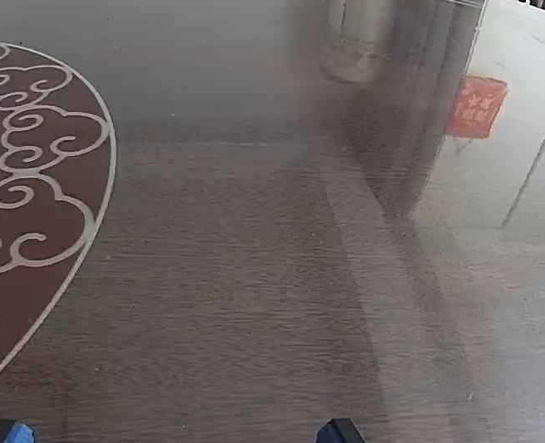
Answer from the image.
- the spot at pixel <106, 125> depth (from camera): 21.0 cm
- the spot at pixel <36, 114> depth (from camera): 21.2 cm
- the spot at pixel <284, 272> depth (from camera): 16.2 cm
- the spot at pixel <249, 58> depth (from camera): 27.1 cm
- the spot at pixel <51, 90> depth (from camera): 22.9 cm
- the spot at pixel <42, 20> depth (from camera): 29.8 cm
